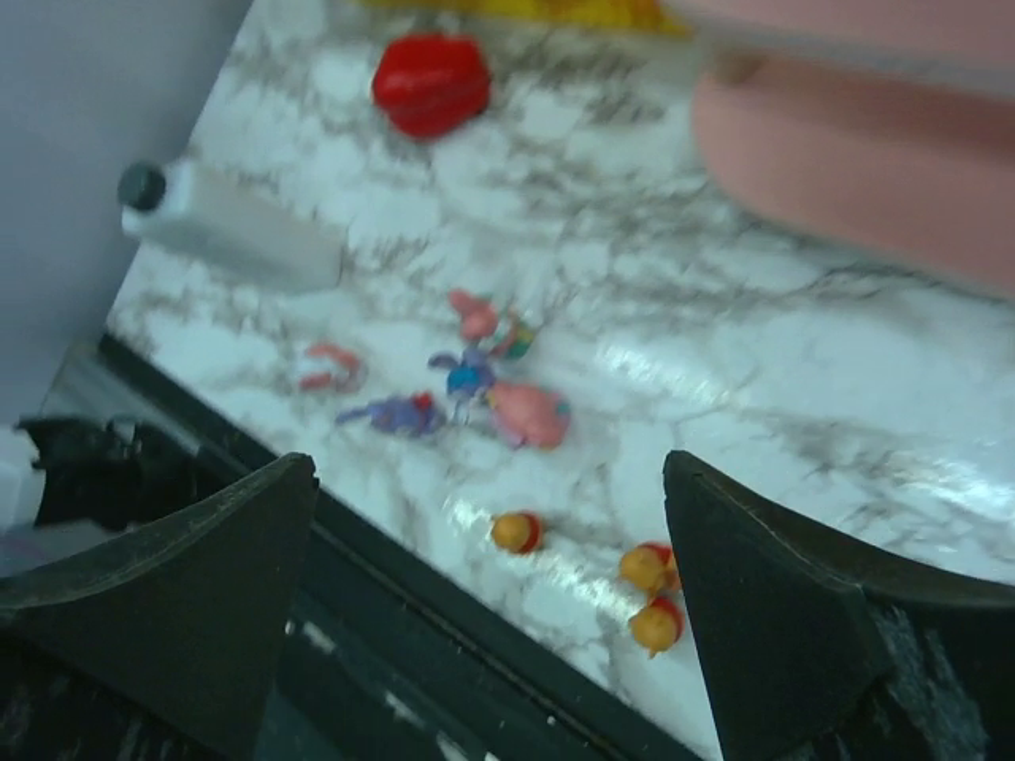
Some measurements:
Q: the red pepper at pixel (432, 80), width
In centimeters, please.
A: The red pepper at pixel (432, 80): about 9.3 cm.
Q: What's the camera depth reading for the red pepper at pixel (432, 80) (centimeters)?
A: Roughly 49.3 cm.
